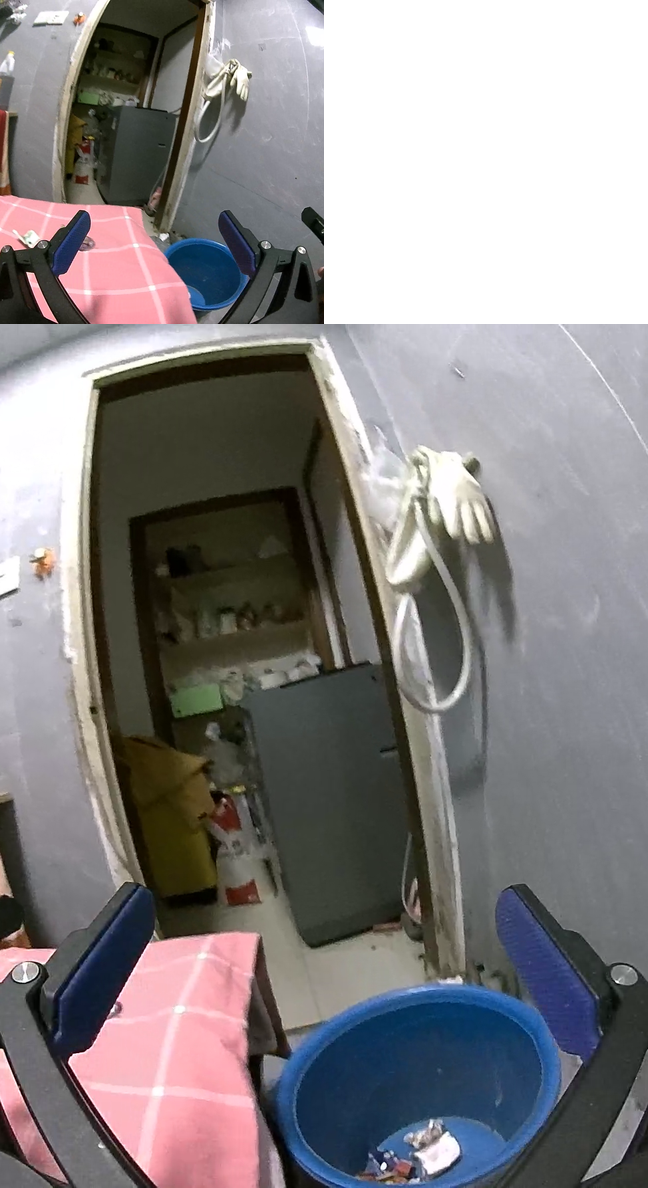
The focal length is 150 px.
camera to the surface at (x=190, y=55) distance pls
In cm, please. 117.8 centimeters
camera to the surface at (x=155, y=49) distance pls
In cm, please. 171.8 centimeters
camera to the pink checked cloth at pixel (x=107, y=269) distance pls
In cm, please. 21.0 centimeters
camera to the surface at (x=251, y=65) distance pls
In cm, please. 63.5 centimeters
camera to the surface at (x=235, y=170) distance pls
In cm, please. 75.3 centimeters
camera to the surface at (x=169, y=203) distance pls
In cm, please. 102.7 centimeters
